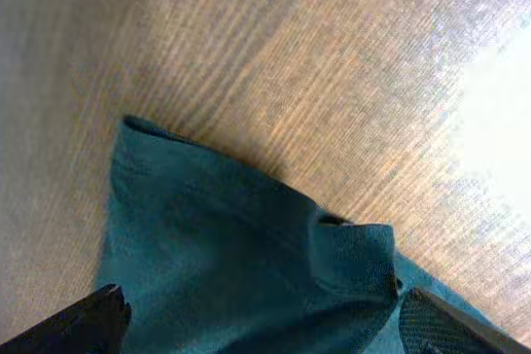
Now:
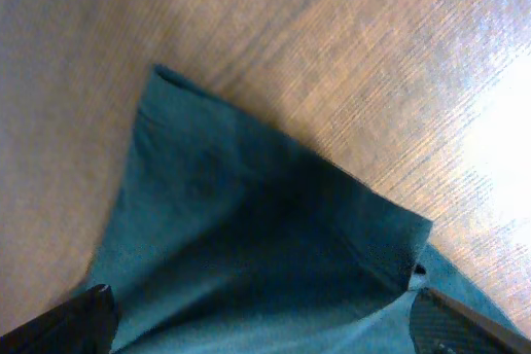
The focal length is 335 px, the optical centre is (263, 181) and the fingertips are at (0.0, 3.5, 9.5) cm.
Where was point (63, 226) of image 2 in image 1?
[57, 273]
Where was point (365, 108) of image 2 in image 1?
[330, 132]
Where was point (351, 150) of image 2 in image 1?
[323, 174]
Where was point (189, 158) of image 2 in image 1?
[165, 199]
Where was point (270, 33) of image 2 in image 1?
[231, 71]
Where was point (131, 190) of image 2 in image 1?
[116, 236]
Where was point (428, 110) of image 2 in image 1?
[388, 128]
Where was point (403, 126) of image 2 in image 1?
[368, 145]
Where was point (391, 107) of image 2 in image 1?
[353, 129]
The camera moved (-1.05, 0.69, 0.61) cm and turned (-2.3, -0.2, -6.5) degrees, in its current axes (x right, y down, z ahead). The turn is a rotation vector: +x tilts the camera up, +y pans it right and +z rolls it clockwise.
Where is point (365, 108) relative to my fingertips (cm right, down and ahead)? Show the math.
Match in image 1: (330, 132)
Lens distortion: small
Corrected for the turn = (330, 132) rotated by (2.3, 0.2, 6.5) degrees = (338, 126)
Disparity in x = 338 − 365 = -27 px
Pixels from centre = 338 − 263 = 75 px
Depth = (focal length × move right − pixels from centre × move ahead) ÷ disparity = (335 × (-1.05) − 75 × 0.61) ÷ (-27) = (-351.75 − 45.75) ÷ (-27) = -397.5 ÷ (-27) = 14.7 cm
Right of the camera = (x − centre x) × depth ÷ focal length = (365 − 263) × 14.7 ÷ 335 = 4.5 cm
Down from the camera = (y − centre y) × depth ÷ focal length = (108 − 181) × 14.7 ÷ 335 = -3.2 cm
From the fingertips = (right, down, depth) − fingertips = (4.5, -3.2, 14.7) − (0.0, 3.5, 9.5) = (4.5, -6.7, 5.2) cm
Between the fingers? no
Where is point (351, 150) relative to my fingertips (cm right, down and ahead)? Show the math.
Match in image 1: (323, 174)
Lens distortion: small
Corrected for the turn = (323, 174) rotated by (2.3, 0.2, 6.5) degrees = (325, 167)
Disparity in x = 325 − 351 = -26 px
Pixels from centre = 325 − 263 = 62 px
Depth = (focal length × move right − pixels from centre × move ahead) ÷ disparity = (335 × (-1.05) − 62 × 0.61) ÷ (-26) = (-351.75 − 37.82) ÷ (-26) = -389.57 ÷ (-26) = 15.0 cm
Right of the camera = (x − centre x) × depth ÷ focal length = (351 − 263) × 15.0 ÷ 335 = 3.9 cm
Down from the camera = (y − centre y) × depth ÷ focal length = (150 − 181) × 15.0 ÷ 335 = -1.4 cm
From the fingertips = (right, down, depth) − fingertips = (3.9, -1.4, 15.0) − (0.0, 3.5, 9.5) = (3.9, -4.9, 5.5) cm
Between the fingers? no
